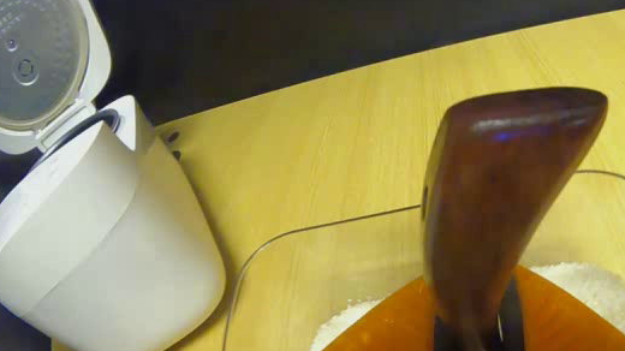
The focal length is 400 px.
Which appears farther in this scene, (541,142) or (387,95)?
(387,95)

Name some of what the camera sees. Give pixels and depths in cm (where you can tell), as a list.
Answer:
- cooker (96, 254)
- dark wooden spoon (499, 194): 6.5 cm
- clear glass container (271, 266)

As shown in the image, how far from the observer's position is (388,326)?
10.7 centimetres

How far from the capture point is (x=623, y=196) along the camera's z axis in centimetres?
22.1

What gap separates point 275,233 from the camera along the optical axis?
0.382 meters

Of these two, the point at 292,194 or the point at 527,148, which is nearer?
the point at 527,148

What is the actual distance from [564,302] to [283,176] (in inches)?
14.32

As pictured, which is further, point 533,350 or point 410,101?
point 410,101

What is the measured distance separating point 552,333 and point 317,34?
1.567ft

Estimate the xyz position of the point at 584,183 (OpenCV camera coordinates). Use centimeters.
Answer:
(20.7, 1.4, 24.9)

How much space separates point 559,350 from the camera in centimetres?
7.7

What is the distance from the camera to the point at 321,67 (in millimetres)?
538

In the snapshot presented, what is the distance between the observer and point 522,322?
9.4 cm

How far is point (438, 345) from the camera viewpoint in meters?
0.094

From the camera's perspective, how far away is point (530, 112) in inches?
2.31

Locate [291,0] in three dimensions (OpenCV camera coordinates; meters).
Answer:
(-0.039, -0.232, 0.433)

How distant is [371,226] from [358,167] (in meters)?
0.087

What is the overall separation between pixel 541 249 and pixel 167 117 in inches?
23.58
